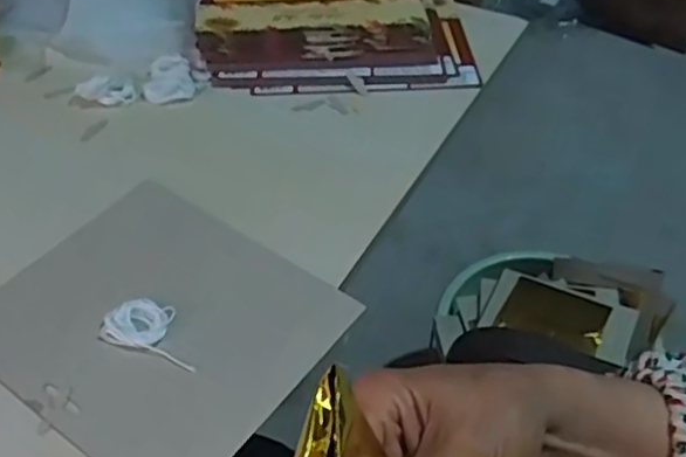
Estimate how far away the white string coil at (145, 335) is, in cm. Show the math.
Edge pixels: (99, 335), (195, 369)
Real size ≈ 5.9 cm
Apparent size = sqrt((195 - 99)^2 + (369 - 335)^2) = 102 px
Focal length ≈ 720 px
Depth = focal length * real size / apparent size = 720 * 5.9 / 102 = 41.6 cm
